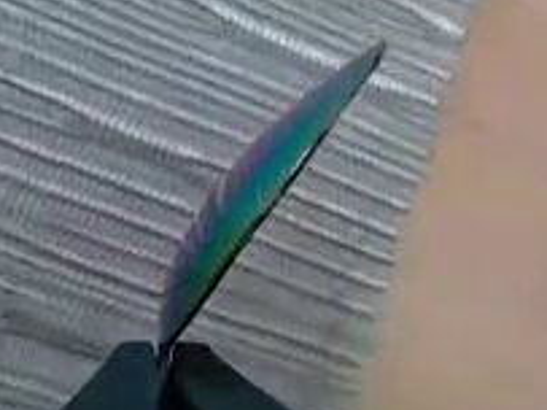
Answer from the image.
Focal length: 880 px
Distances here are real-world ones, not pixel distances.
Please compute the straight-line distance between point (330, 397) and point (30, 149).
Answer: Just about 5.4cm.
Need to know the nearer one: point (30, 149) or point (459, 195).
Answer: point (30, 149)
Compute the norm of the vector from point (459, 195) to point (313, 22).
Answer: Around 3.4cm.
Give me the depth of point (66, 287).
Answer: It's 11.4cm away.
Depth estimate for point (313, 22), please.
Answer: Estimated at 13.2cm.
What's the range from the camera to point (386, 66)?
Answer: Point (386, 66) sits about 13.6cm away.
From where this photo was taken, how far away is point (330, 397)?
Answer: That's 12.7cm.
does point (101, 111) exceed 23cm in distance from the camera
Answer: No
